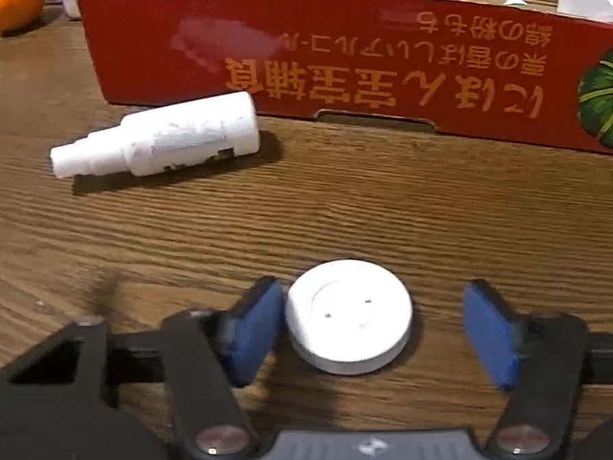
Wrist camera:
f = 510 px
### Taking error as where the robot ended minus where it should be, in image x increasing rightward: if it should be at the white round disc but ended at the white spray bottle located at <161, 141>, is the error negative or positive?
Negative

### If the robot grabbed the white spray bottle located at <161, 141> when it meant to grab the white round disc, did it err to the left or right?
Left

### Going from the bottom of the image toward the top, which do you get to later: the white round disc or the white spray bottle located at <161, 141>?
The white spray bottle

